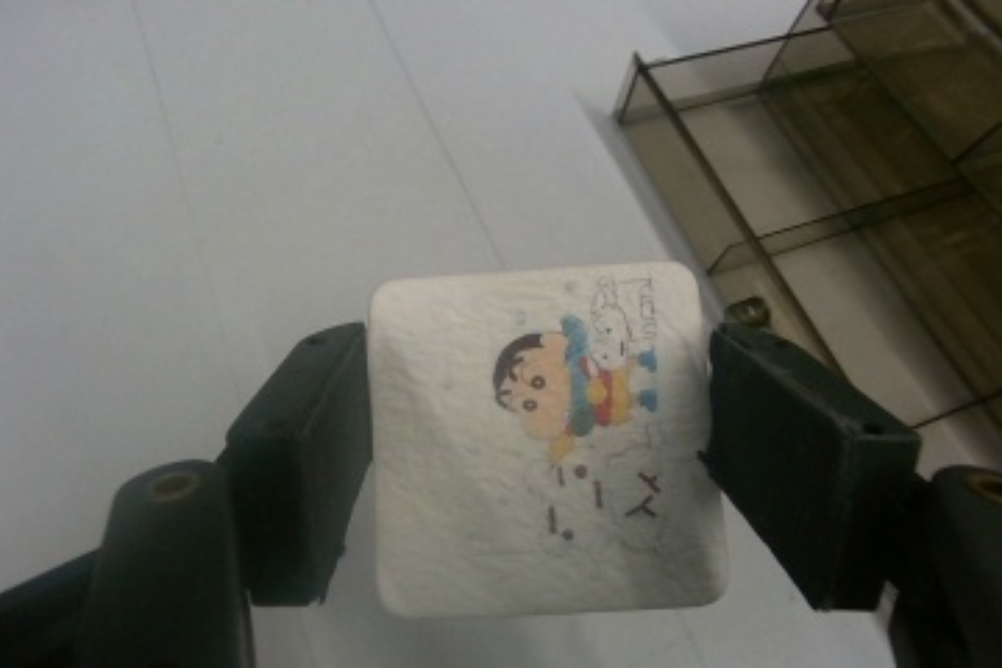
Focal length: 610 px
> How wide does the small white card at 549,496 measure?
4.9cm
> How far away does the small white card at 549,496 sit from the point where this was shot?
8.5cm
